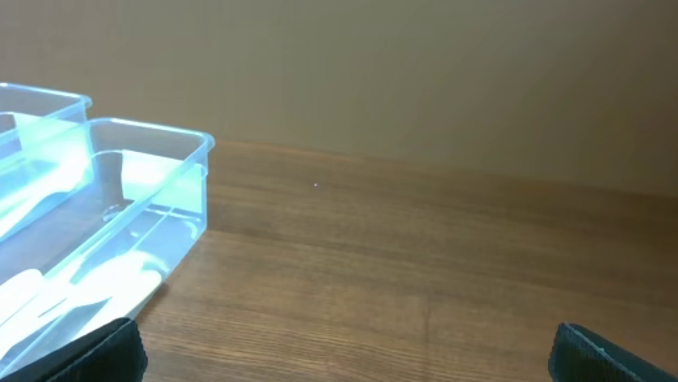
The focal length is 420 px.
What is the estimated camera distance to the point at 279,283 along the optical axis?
379 millimetres

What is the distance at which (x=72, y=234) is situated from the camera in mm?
410

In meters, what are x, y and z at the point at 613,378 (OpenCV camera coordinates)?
(0.048, 0.033, 0.073)

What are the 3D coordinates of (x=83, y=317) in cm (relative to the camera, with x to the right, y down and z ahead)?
(-18.9, 9.4, 31.5)

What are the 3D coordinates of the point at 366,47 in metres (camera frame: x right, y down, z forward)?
(0.038, -0.192, 0.559)

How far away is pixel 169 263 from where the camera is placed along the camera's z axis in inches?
14.75

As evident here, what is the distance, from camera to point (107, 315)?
0.318 metres

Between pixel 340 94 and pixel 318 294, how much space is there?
318mm

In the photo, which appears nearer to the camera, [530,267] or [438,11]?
[530,267]

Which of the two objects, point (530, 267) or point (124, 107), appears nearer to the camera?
point (530, 267)

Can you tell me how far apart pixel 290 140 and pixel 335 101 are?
93 mm

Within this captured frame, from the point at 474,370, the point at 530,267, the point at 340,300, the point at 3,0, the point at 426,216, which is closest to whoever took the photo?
the point at 474,370

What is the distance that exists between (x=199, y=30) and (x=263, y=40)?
88mm

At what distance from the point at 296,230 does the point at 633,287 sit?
353 mm

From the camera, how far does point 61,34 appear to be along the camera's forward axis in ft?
1.951

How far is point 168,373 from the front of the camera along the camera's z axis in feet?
0.957

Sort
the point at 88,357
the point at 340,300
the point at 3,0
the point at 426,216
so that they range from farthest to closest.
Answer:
the point at 3,0 > the point at 426,216 > the point at 340,300 > the point at 88,357

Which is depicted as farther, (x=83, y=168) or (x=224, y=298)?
(x=83, y=168)

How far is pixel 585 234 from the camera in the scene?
0.505 m

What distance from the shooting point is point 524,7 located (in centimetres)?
51.4

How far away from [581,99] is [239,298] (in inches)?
20.02

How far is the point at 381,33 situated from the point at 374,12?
2.7cm

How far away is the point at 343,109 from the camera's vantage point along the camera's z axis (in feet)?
1.983
